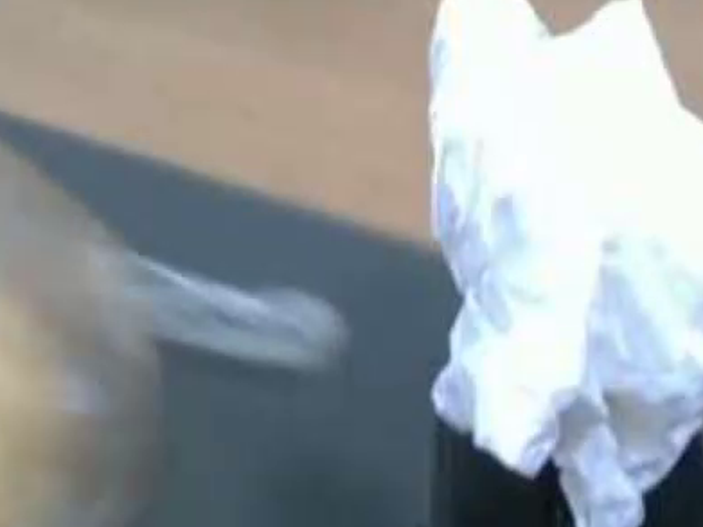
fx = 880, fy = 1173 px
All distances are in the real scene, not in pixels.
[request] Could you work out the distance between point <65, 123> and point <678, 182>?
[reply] around 25.0 cm
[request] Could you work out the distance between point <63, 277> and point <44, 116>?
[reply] around 12.4 cm
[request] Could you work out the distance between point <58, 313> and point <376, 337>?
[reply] around 8.4 cm
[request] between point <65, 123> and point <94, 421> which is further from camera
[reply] point <65, 123>
